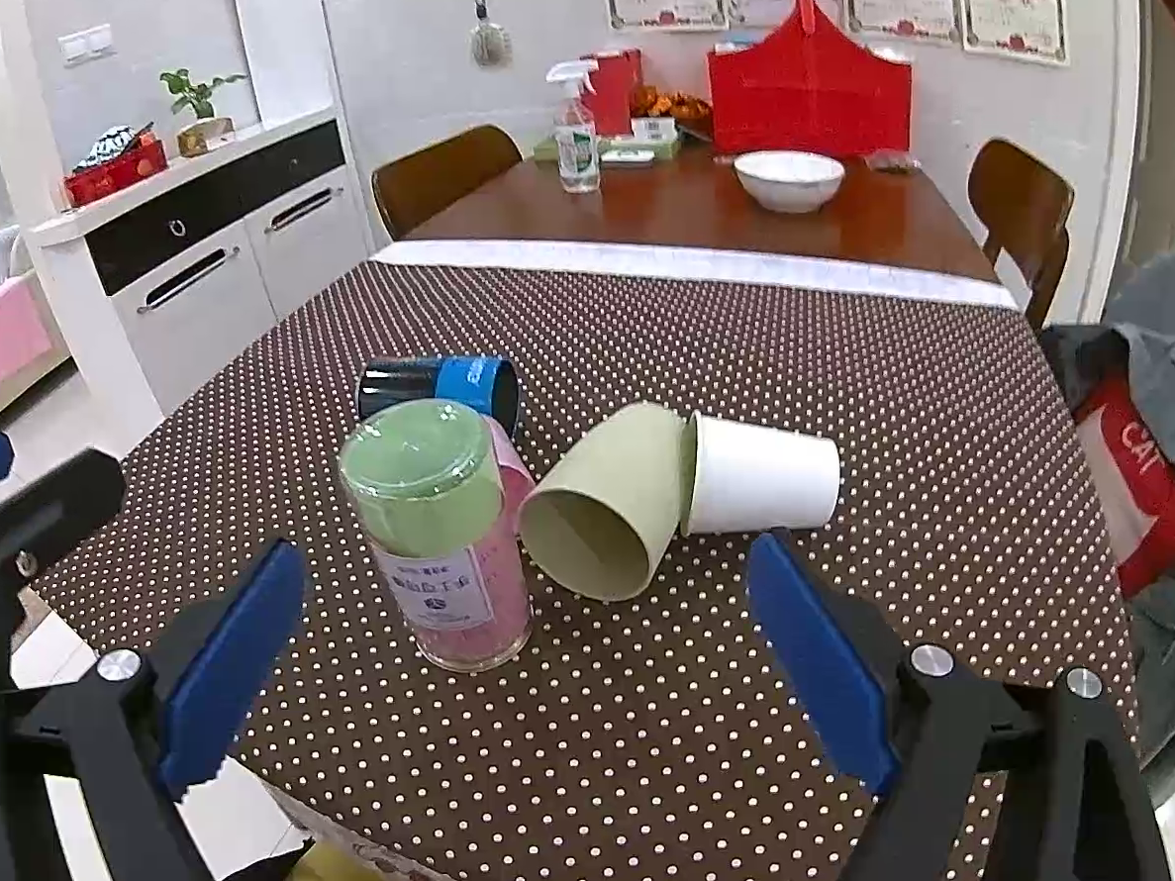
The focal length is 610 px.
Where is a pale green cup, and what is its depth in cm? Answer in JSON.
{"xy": [612, 472], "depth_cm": 30.6}
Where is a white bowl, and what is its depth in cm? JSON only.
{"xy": [771, 182], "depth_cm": 77.1}
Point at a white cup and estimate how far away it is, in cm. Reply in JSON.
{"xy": [749, 477], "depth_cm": 31.6}
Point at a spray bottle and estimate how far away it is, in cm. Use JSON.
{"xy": [573, 129], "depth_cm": 93.4}
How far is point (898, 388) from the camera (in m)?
0.434
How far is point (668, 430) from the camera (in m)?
0.344
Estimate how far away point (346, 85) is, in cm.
161.0
